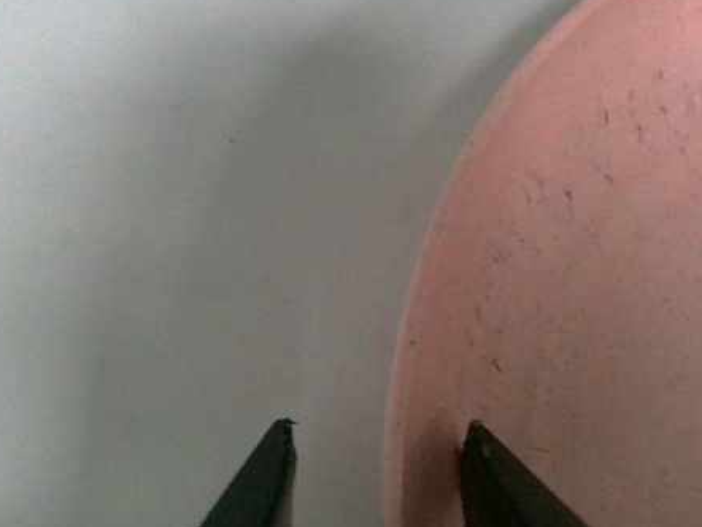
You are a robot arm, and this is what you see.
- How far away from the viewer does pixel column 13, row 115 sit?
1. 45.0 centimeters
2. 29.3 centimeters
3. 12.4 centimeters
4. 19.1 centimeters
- 3
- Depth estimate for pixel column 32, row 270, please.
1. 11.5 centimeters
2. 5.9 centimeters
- 1
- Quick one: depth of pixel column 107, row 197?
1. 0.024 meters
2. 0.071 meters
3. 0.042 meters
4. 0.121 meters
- 4
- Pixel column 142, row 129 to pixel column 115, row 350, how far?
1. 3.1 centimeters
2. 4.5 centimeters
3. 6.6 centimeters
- 2
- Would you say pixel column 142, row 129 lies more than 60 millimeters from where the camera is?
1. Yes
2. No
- 1
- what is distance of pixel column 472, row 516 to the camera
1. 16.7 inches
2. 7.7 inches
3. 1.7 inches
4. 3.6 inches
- 4
